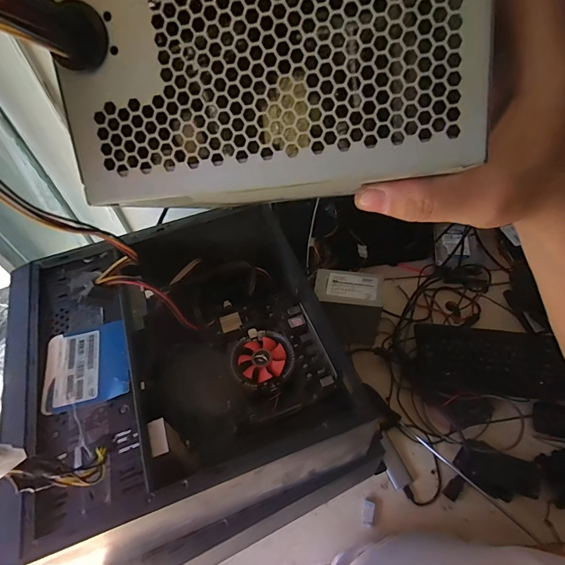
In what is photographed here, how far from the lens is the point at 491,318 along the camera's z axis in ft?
2.754

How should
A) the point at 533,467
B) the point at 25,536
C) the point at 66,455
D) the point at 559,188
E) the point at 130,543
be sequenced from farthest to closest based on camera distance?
the point at 533,467
the point at 130,543
the point at 66,455
the point at 25,536
the point at 559,188

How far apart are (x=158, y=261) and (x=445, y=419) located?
1.924 feet

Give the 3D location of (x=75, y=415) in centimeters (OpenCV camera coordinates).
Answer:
(-23.6, 15.5, 42.6)

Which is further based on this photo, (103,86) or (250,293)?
(250,293)

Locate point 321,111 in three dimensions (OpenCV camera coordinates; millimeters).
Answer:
(14, -58, 134)

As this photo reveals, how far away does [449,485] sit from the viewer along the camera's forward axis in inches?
23.73

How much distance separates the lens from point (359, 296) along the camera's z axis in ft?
2.356

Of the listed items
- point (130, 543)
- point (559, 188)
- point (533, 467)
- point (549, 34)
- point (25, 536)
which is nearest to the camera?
point (549, 34)

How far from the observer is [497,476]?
58.8 cm

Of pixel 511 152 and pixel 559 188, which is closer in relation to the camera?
pixel 511 152

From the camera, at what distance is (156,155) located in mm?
145

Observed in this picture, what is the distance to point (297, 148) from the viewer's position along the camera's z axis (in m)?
0.137

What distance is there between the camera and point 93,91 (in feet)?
0.472

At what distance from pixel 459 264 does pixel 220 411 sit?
2.050 feet

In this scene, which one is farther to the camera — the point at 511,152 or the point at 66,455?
the point at 66,455

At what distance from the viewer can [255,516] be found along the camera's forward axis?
0.484m

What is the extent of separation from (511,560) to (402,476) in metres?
0.416

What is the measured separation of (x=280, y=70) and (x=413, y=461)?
2.279 ft

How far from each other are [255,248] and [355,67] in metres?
0.556

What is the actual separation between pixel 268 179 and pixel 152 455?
0.362 meters

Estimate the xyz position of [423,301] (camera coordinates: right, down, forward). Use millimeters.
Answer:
(332, 47, 850)

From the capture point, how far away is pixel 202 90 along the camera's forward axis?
0.455ft
